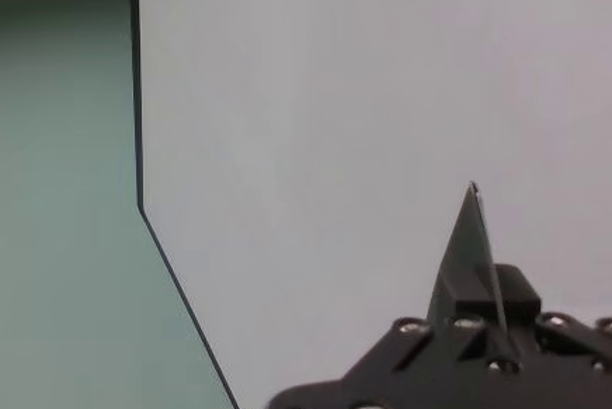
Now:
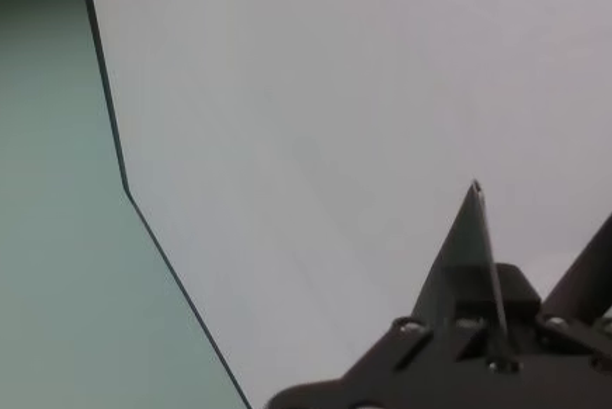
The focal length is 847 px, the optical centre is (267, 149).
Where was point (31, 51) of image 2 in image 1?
[39, 64]
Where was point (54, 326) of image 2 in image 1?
[41, 339]
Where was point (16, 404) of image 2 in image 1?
out of view
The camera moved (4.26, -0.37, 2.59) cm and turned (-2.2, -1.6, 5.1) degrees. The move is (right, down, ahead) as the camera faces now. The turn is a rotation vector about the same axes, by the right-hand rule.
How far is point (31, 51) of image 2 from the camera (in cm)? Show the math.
In image 1: (39, 64)
Lens distortion: small
Without the rotation = (39, 64) rotated by (2.2, 1.6, -5.1) degrees = (55, 51)
Shift in x = 55 − 31 = 24 px
Pixels from centre = 55 − 267 = -212 px
Depth = (focal length × move right − pixels from centre × move ahead) / shift = (847 × 4.26 − (-212) × 2.59) / 24 = (3608.22 − (-549.08)) / 24 = 4157.3 / 24 = 173.2 cm
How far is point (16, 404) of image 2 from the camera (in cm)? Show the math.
In image 1: out of view, so can't triangulate
Depth by eye ≈ 124.5 cm
